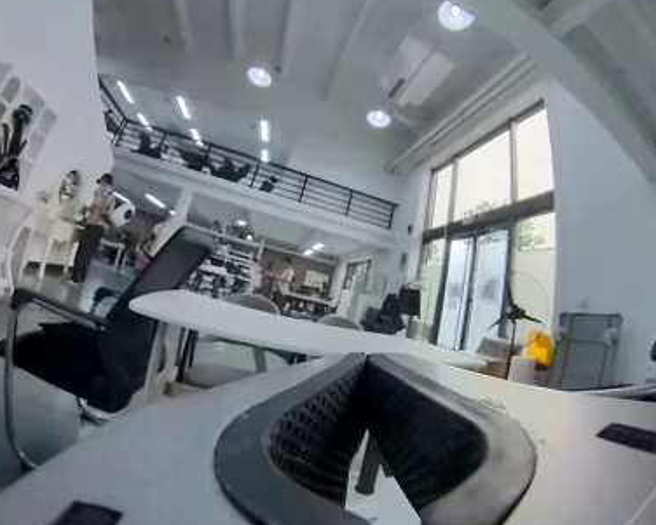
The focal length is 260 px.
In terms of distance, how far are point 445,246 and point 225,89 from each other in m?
6.054

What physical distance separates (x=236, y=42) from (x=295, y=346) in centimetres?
664.8

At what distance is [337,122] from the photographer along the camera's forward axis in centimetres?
592.6

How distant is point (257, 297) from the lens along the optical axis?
4.638 ft

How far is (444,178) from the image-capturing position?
5.416 meters

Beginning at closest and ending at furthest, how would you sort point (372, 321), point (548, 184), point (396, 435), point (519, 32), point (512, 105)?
point (396, 435) → point (519, 32) → point (548, 184) → point (512, 105) → point (372, 321)

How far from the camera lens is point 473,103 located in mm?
3671

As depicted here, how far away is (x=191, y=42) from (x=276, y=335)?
7.147 meters

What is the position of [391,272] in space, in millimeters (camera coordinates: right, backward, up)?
(1479, -6047, -263)

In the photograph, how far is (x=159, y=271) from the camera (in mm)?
732

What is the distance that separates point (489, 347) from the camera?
2795 millimetres

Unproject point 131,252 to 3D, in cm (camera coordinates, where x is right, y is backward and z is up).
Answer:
(-486.5, -586.0, 13.2)

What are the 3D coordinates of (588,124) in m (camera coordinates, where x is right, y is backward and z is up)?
(3.063, -1.951, 1.543)

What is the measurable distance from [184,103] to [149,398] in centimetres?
679.5

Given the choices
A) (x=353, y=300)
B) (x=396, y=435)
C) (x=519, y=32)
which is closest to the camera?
(x=396, y=435)

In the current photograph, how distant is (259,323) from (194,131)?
20.856ft

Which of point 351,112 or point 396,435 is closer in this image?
point 396,435

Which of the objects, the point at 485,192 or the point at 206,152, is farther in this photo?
the point at 206,152

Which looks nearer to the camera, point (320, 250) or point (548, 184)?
point (548, 184)

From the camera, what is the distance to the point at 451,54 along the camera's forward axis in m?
3.541

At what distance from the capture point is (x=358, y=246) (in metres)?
6.461

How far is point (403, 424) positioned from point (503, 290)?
4.107 metres

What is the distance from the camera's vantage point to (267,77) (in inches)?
183.67
